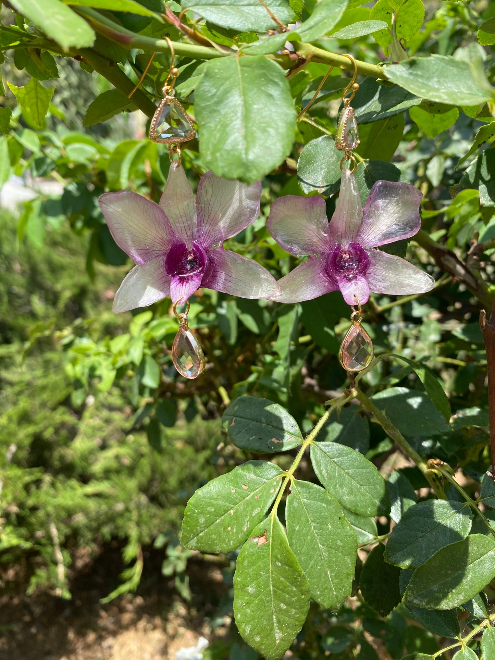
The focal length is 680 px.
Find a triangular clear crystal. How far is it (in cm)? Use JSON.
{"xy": [171, 123], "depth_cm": 19.6}
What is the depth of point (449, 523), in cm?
21.3
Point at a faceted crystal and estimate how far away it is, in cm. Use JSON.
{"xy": [187, 354], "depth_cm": 21.1}
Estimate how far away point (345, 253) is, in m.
0.208
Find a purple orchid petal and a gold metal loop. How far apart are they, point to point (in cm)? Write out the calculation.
Purple orchid petal: pixel (180, 204), depth ≈ 20.4 cm
Gold metal loop: pixel (351, 83), depth ≈ 20.1 cm
Difference across the image ≈ 6.2 cm
Depth difference = 20.4 - 20.1 = 0.3 cm
Total distance = sqrt(difference across the image^2 + depth difference^2) = sqrt(6.2^2 + 0.3^2) = 6.2 cm
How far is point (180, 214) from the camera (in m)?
0.206
